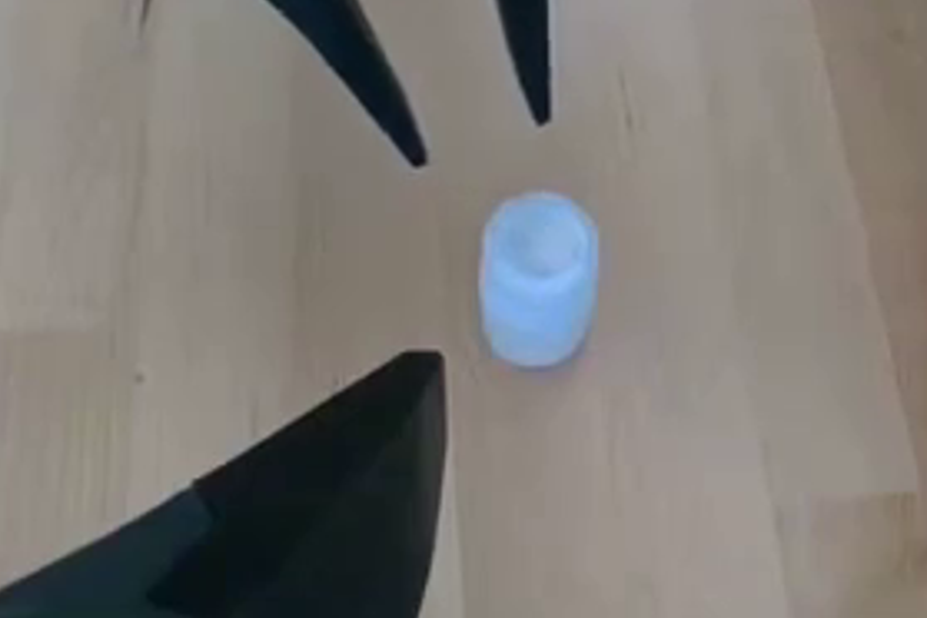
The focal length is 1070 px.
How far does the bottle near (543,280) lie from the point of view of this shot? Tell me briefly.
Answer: Looking through the camera, the bottle near (543,280) is about 28.4 centimetres away.
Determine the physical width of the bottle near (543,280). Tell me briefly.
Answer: Edge to edge, the bottle near (543,280) spans 3.2 centimetres.
